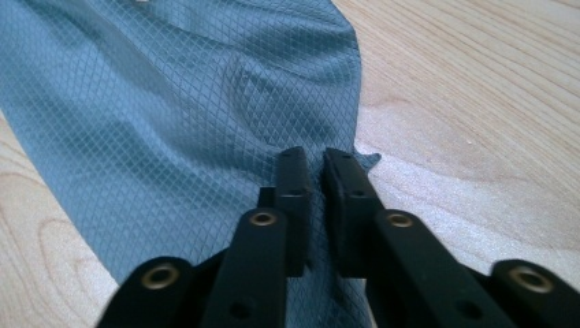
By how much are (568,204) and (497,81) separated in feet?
0.18

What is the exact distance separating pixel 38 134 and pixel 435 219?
0.479 ft

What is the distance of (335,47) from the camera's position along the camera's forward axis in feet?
0.38

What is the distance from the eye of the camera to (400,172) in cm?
11.5

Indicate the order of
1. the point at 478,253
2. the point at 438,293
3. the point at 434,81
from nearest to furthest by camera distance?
the point at 438,293, the point at 478,253, the point at 434,81

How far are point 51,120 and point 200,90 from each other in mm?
57

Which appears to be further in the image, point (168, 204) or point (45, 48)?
point (45, 48)

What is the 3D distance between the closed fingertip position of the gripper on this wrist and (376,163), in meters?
0.03

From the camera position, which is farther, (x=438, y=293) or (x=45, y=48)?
(x=45, y=48)

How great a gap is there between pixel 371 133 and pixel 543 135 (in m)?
0.07

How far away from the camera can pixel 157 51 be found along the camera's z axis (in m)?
0.10

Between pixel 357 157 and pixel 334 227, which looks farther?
pixel 357 157

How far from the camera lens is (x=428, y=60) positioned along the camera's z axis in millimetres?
130

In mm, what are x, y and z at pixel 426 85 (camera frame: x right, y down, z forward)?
(58, -33, 126)

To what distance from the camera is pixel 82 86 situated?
10.9cm

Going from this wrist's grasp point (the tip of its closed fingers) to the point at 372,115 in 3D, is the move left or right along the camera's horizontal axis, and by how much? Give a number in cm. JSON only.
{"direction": "right", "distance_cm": 2.5}

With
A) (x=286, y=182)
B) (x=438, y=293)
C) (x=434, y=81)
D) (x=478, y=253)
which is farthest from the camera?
(x=434, y=81)

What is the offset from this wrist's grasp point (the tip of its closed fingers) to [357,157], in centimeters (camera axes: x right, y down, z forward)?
(1.7, -0.9, -0.1)

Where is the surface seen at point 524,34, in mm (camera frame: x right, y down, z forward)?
(105, -58, 132)

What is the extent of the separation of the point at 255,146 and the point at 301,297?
4.8 centimetres

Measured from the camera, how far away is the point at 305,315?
87 millimetres

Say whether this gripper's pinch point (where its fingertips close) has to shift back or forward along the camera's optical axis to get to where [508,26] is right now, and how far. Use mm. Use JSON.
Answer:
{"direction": "forward", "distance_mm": 21}

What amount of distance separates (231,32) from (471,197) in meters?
0.11

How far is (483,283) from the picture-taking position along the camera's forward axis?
5.8cm

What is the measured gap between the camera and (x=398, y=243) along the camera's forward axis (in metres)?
0.06

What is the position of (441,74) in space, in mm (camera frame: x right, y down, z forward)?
(65, -39, 128)

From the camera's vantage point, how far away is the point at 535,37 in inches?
5.19
